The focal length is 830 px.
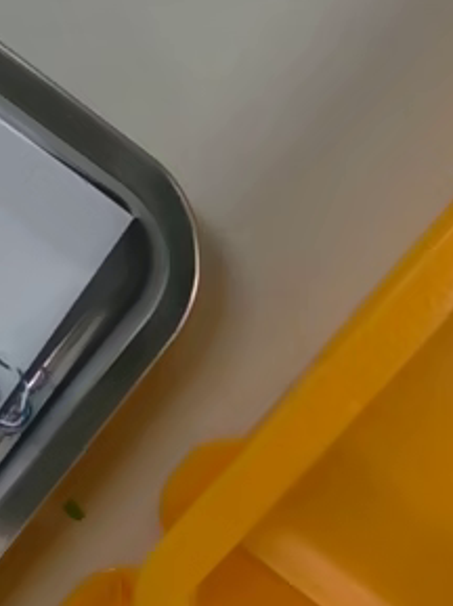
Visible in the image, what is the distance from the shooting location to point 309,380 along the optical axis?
22.1cm

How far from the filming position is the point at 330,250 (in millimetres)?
282

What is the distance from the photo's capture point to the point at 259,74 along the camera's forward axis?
10.63 inches

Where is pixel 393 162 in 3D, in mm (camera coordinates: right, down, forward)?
(53, -45, 278)

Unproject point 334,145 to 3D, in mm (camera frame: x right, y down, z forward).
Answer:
(34, -51, 276)

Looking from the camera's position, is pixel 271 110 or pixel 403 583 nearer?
pixel 271 110

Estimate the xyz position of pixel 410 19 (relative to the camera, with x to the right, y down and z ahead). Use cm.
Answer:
(5.6, -8.8, 27.0)

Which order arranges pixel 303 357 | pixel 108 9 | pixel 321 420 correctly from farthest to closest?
1. pixel 303 357
2. pixel 108 9
3. pixel 321 420

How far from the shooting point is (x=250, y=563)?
294mm

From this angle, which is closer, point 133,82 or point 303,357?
point 133,82

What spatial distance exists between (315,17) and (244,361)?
11.4 centimetres

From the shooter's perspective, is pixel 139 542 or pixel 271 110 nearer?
pixel 271 110

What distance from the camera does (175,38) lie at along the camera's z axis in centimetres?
26.6

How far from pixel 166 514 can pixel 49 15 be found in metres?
0.172

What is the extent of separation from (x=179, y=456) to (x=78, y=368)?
51 millimetres

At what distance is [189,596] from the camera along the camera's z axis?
0.229m

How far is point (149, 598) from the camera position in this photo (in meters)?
0.228

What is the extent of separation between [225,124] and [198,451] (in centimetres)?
11.2

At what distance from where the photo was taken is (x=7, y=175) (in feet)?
0.875

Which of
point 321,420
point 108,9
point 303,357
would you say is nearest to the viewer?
point 321,420

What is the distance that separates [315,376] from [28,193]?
11.4cm

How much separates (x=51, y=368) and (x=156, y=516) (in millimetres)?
67

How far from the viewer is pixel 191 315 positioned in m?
0.283
